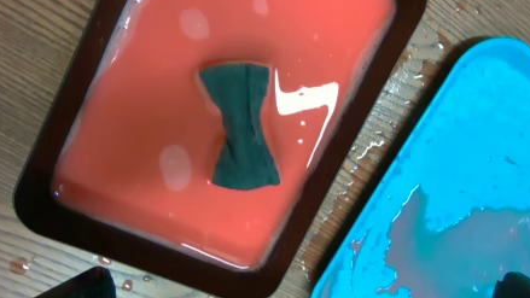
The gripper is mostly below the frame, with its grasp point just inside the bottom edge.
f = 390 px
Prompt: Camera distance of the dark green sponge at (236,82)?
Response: About 264 millimetres from the camera.

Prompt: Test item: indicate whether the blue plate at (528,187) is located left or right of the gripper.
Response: Looks like right.

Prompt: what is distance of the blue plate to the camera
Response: Its depth is about 359 millimetres.

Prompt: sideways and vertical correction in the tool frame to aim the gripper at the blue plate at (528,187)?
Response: It's 206 millimetres right and 117 millimetres down in the gripper's frame.

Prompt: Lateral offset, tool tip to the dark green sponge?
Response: My estimate is 46 millimetres left.

